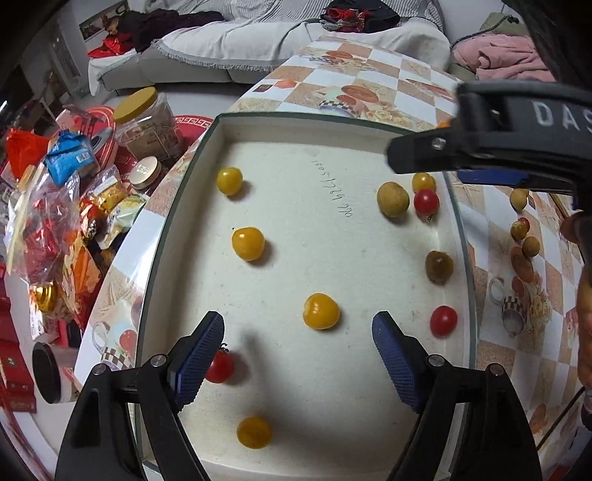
* **straight-line distance the tray at (370,128) to the yellow tomato at (321,311) (inches):** 6.5
* **larger camera distance the yellow tomato at (321,311) or the tray at (370,128):** tray
* **the surface at (150,297) camera distance (inches):** 4.6
* **depth offset the surface at (248,219) relative to the surface at (317,409) (inches):** 1.9
* **camera range to the surface at (184,276) (inches):** 6.0
* **camera range to the surface at (285,141) (inches):** 8.0
